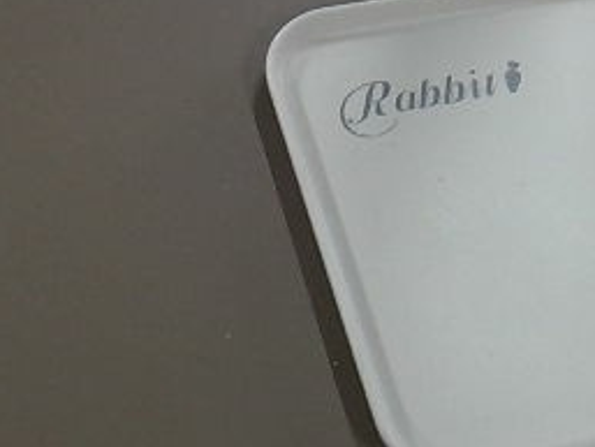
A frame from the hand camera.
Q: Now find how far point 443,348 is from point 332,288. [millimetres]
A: 49
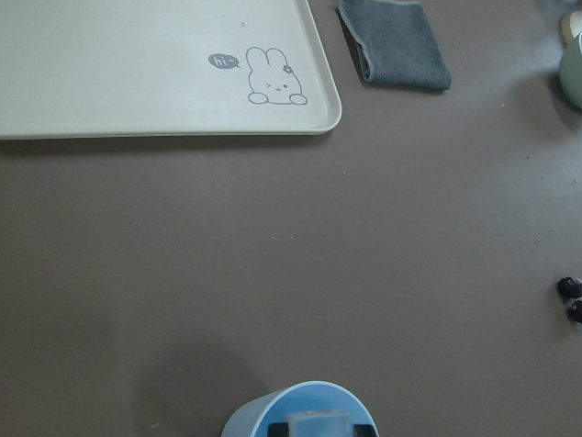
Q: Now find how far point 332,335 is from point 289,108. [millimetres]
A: 204
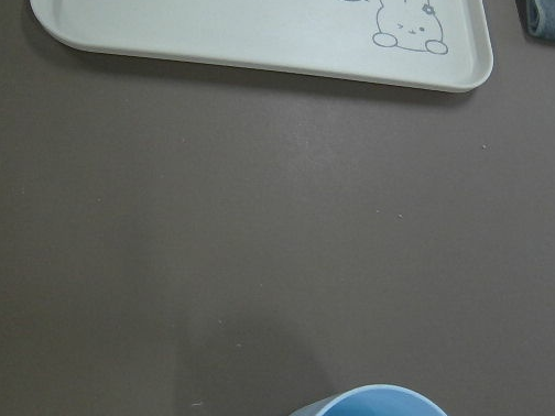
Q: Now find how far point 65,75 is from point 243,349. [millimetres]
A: 185
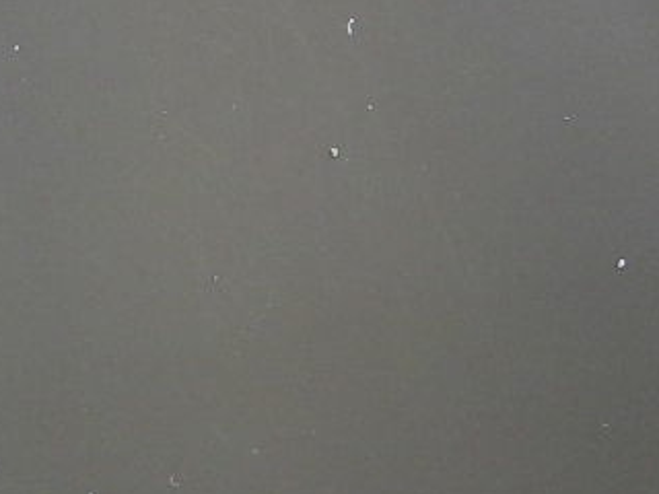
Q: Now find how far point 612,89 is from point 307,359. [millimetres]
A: 160
